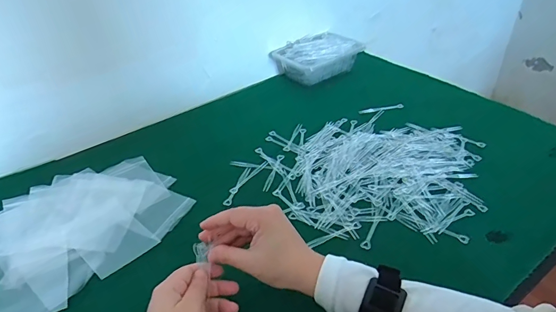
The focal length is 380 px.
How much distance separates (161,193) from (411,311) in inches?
14.71

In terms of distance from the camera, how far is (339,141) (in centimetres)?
62.7

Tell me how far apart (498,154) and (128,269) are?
2.296 feet

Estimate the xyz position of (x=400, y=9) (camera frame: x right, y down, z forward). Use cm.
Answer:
(43.5, -52.0, 135.7)

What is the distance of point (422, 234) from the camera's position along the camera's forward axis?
47.6cm

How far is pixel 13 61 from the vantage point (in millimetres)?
731

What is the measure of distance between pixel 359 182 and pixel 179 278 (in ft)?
0.954

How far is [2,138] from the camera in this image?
677 mm

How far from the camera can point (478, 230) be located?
0.470m

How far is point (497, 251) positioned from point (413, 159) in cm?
17.3

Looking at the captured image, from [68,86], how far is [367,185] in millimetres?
578

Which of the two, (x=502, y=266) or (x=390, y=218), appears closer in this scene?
(x=502, y=266)

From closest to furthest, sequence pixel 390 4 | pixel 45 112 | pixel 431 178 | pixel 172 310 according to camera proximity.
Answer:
pixel 172 310, pixel 431 178, pixel 45 112, pixel 390 4

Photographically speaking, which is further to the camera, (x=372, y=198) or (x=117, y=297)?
(x=372, y=198)

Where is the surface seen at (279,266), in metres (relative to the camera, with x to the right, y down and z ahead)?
(0.001, 0.110, 0.380)

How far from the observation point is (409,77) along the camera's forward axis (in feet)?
2.758

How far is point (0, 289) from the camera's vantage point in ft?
1.449

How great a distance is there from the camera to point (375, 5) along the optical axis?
1401 millimetres

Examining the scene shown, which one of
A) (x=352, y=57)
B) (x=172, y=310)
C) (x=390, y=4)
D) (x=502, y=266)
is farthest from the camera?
(x=390, y=4)

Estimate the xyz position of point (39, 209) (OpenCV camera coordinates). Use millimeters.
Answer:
(-326, 74, 521)

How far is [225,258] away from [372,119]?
40.5 centimetres

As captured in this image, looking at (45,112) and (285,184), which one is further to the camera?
(45,112)

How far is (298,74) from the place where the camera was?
78.7 centimetres
